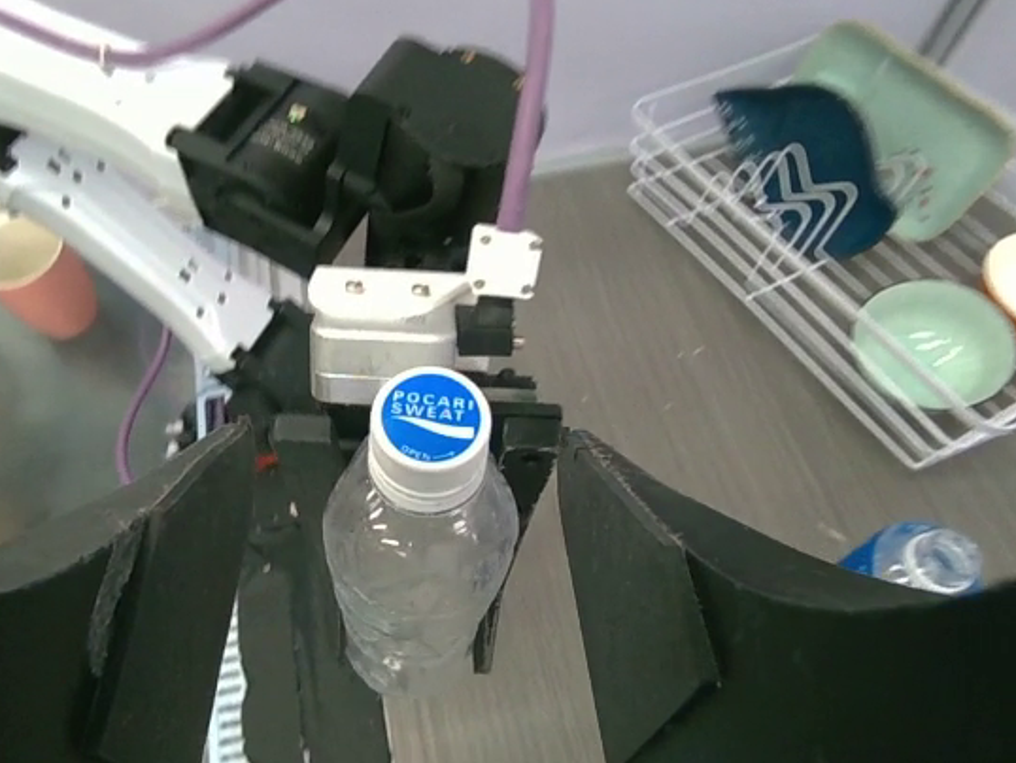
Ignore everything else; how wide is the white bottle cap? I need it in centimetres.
3 cm
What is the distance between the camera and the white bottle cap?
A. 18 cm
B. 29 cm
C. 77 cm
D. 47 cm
A
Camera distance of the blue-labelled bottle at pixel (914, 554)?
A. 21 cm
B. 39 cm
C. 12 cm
B
